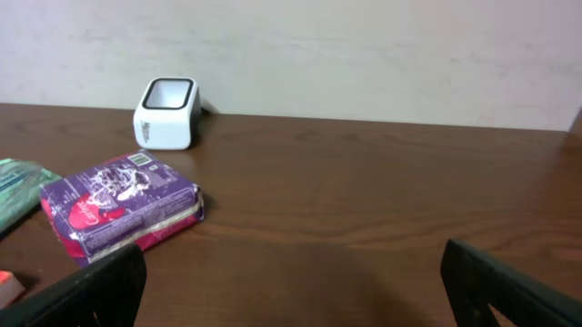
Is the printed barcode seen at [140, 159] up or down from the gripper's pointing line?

Down

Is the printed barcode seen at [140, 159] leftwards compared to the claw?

Yes

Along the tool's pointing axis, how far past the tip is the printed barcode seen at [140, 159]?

Approx. 24.7 centimetres

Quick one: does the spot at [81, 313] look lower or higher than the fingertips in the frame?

Lower

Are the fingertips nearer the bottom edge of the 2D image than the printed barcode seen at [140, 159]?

Yes

